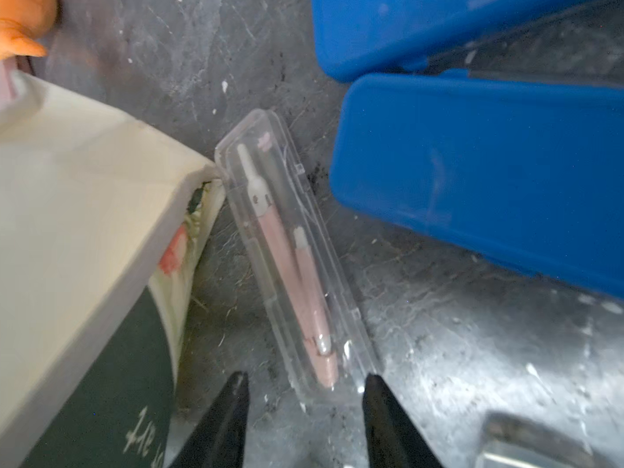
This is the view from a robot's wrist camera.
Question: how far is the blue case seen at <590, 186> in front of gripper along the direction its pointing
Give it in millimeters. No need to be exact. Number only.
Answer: 13

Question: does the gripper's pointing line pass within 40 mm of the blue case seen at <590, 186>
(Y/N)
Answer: N

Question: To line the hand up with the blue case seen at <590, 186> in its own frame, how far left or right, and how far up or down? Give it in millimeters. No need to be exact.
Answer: right by 74, up by 60

